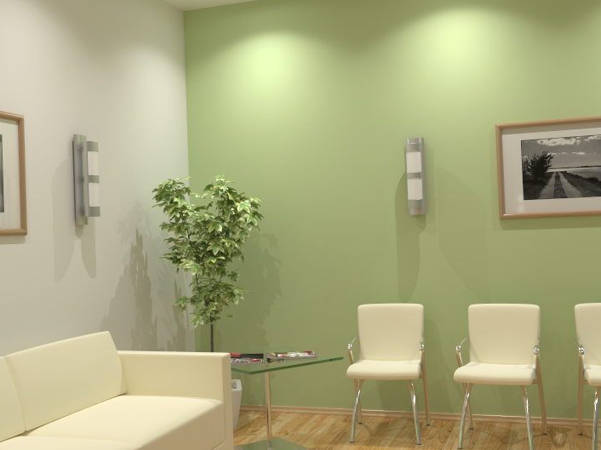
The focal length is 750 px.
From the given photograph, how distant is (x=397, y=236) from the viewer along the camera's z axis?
5.78 m

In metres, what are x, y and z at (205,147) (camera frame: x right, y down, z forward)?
(-0.79, -0.65, 6.30)

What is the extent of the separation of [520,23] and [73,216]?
3428 mm

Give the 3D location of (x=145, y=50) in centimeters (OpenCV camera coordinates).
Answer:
(-118, -134, 575)

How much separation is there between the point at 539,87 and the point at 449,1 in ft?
3.07

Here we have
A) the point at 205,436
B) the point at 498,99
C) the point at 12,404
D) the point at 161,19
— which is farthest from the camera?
the point at 161,19

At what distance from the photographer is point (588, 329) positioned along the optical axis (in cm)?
514

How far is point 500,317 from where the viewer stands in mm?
5331

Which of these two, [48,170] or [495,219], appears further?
[495,219]

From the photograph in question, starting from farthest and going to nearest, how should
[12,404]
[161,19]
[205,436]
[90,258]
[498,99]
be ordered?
[161,19] → [498,99] → [90,258] → [205,436] → [12,404]

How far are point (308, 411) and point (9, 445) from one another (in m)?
2.95

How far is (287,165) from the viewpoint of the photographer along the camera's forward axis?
6.07 meters

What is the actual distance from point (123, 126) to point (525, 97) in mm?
2917

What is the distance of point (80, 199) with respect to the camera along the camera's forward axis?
483cm

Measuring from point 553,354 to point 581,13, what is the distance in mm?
2435

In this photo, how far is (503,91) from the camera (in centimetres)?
553

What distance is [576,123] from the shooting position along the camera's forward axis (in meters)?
5.36

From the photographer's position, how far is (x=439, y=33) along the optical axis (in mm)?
5672

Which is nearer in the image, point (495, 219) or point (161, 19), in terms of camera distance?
point (495, 219)

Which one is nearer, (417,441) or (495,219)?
(417,441)

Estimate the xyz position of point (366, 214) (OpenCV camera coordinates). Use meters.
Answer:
(0.51, -0.08, 5.86)

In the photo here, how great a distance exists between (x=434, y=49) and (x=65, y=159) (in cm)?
282

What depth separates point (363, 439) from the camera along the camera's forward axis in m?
5.22
